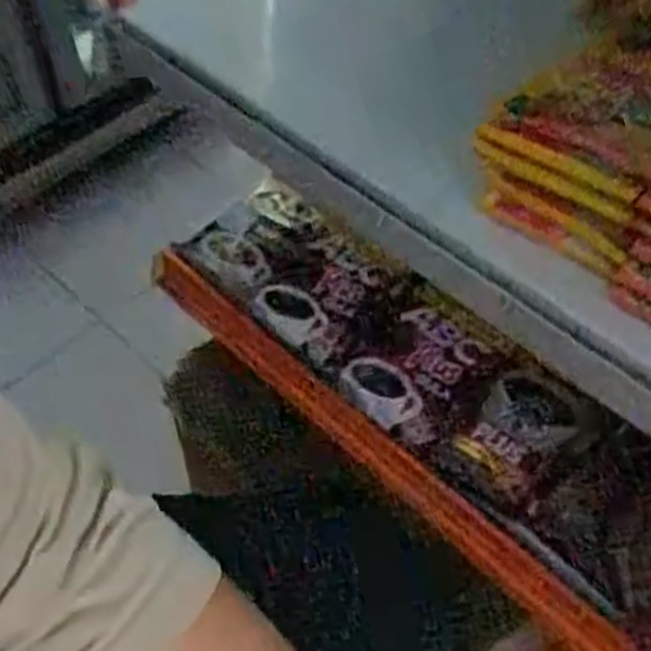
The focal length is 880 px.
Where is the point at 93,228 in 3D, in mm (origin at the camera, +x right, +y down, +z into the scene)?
(-232, -97, 871)

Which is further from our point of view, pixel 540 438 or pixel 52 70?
pixel 52 70

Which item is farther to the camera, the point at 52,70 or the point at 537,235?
the point at 52,70

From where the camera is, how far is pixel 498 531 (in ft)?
1.770

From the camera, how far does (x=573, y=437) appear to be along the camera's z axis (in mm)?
529

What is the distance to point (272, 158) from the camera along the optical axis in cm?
45.1

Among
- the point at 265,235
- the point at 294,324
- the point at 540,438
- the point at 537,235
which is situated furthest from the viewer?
the point at 265,235

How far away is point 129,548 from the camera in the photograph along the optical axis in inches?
13.04

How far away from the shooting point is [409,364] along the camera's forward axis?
0.575 metres

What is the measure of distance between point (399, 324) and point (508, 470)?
0.117 meters

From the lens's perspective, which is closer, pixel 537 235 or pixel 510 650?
pixel 537 235

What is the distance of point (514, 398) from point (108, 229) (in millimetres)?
470

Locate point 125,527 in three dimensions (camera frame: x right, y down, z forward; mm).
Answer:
(-78, 78, 335)

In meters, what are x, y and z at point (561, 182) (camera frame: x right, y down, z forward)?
(0.098, -0.059, 0.369)

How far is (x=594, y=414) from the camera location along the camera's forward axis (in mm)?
528

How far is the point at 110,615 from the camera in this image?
0.320 m

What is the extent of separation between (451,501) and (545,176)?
9.94 inches

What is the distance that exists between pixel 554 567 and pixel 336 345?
19.2cm

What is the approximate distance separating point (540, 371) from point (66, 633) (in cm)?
34.0

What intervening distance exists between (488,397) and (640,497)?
10.7 centimetres

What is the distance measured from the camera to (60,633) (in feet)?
1.035

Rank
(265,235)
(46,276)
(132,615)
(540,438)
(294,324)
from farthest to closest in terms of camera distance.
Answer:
(46,276), (265,235), (294,324), (540,438), (132,615)

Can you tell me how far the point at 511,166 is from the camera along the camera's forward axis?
38.0 centimetres
